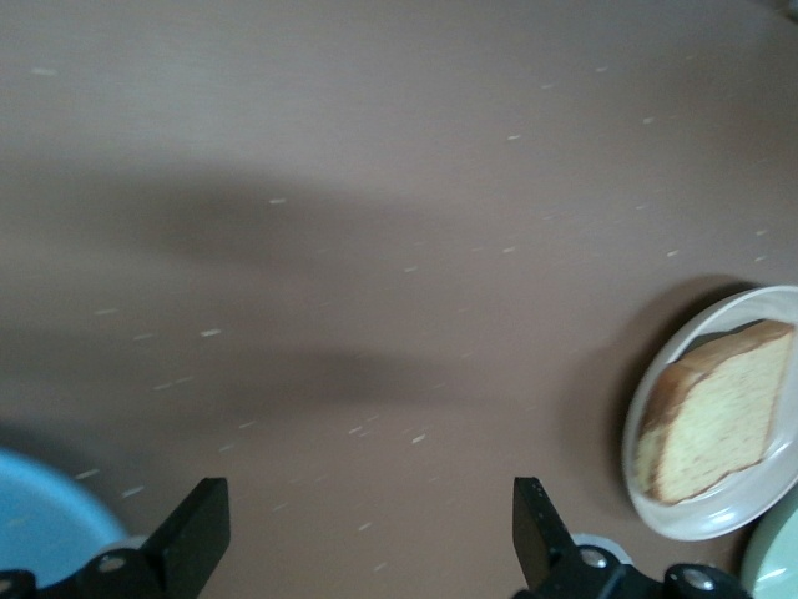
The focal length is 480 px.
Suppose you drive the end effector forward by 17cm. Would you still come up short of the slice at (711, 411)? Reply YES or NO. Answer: NO
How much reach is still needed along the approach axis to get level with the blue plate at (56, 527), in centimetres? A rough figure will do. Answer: 5cm
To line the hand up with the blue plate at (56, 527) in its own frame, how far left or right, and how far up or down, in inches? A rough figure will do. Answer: Left: 6in and down: 2in
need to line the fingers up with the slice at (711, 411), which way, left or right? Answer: Right
